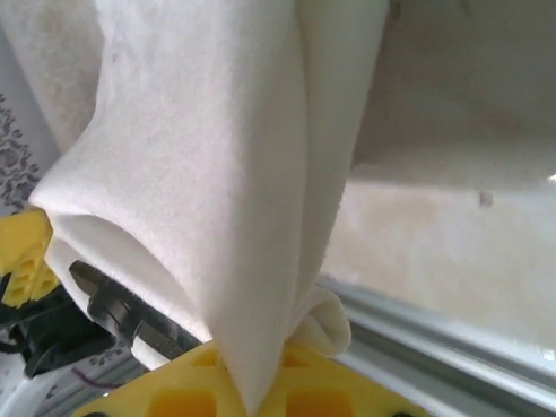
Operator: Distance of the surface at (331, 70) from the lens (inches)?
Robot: 3.7 in
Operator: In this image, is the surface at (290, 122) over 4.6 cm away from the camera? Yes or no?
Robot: Yes
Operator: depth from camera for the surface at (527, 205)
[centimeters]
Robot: 11.5 cm
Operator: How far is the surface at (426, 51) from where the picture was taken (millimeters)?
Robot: 116 mm
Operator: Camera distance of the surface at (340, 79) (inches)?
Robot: 3.7 in
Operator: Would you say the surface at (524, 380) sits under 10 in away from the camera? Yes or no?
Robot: Yes
